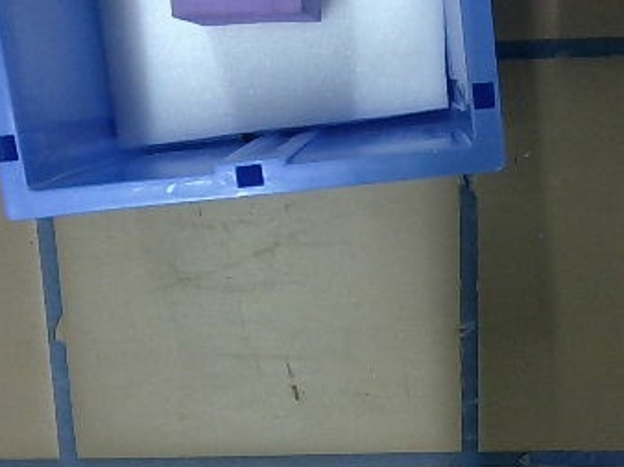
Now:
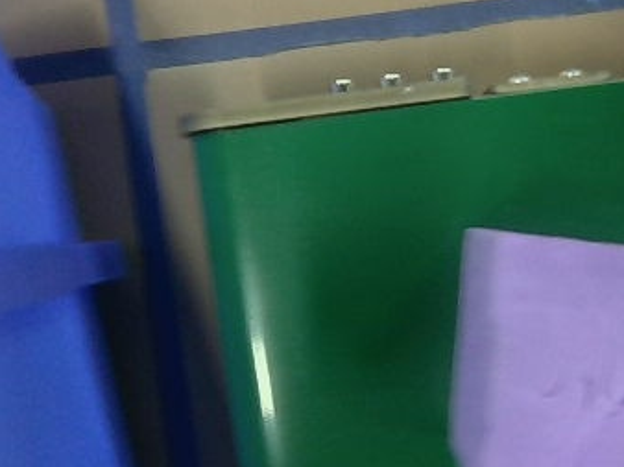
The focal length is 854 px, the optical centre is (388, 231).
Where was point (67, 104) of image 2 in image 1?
out of view
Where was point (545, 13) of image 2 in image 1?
out of view
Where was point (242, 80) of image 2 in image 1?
out of view
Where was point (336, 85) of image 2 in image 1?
out of view
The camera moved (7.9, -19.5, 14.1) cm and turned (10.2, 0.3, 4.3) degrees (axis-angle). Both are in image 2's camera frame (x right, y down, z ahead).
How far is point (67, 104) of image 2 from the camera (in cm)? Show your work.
Same point in image 1: out of view, so can't triangulate
Estimated depth ≈ 31.7 cm
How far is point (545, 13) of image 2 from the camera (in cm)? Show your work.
Same point in image 1: out of view, so can't triangulate
Estimated depth ≈ 31.2 cm
